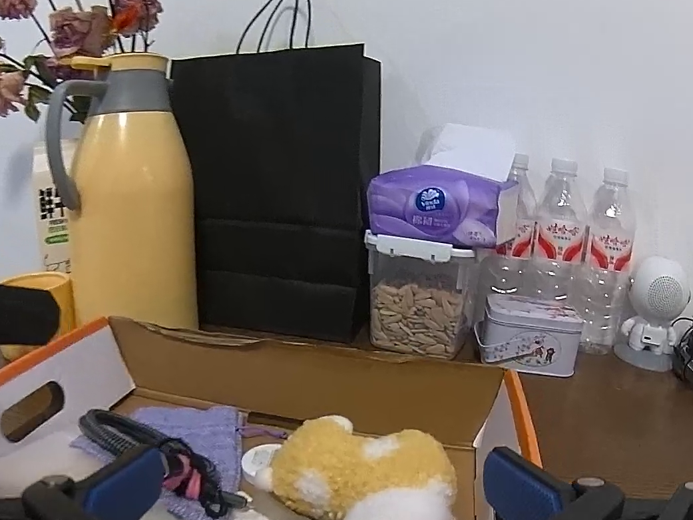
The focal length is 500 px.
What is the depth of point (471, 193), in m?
0.439
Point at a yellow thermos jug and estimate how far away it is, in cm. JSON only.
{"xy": [125, 193], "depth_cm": 43.0}
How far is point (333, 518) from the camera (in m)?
0.248
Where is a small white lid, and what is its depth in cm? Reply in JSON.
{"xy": [384, 244], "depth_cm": 48.8}
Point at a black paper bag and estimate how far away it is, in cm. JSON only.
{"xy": [281, 130], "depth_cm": 50.8}
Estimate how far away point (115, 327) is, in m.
0.394
